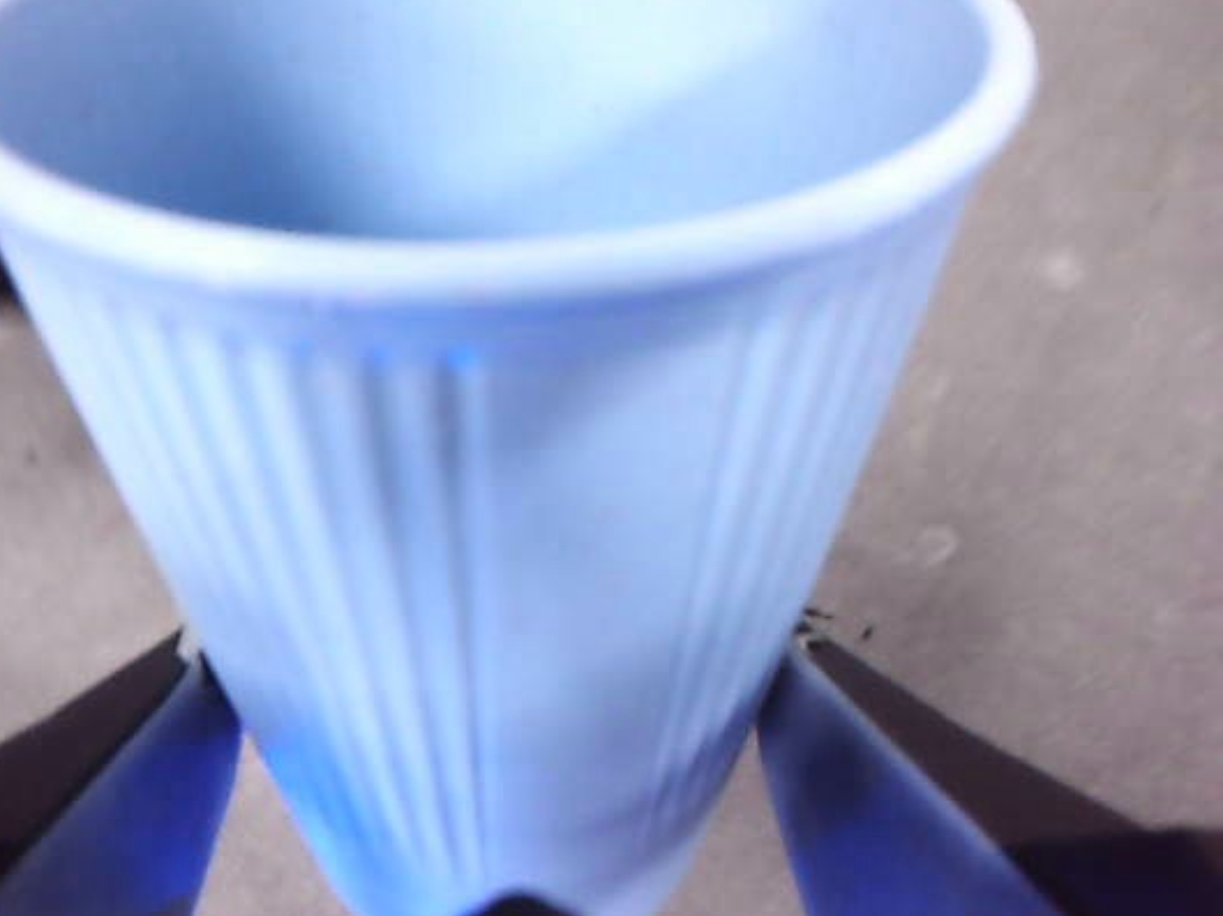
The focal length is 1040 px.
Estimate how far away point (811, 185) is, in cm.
10.1
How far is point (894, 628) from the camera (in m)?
0.346
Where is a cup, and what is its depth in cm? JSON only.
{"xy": [485, 409], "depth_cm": 5.9}
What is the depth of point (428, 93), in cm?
11.7
